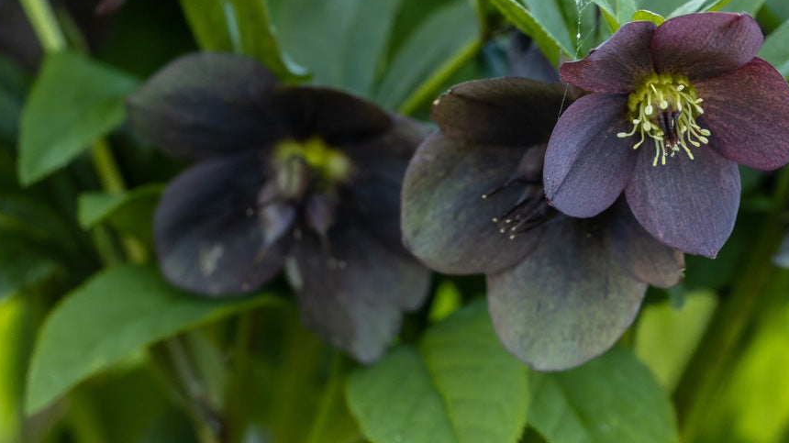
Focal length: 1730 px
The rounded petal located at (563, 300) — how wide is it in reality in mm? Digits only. 25
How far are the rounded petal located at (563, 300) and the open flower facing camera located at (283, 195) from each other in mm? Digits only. 74
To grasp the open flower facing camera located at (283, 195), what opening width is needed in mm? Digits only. 72
